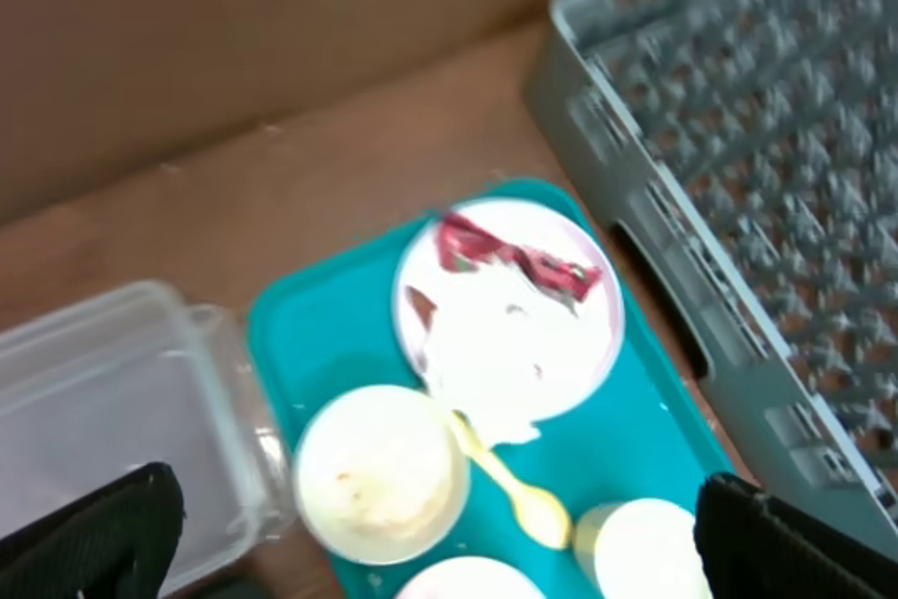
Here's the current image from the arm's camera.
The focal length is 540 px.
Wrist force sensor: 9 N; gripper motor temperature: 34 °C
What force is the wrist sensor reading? 9 N
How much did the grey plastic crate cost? I can't tell from the photo how much the crate cost.
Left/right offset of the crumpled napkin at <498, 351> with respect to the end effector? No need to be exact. The left/right displacement of the crumpled napkin at <498, 351> relative to the tool tip is 48 mm right.
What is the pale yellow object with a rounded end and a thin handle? A spoon.
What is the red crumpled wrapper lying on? The red wrapper is lying on a round white plate.
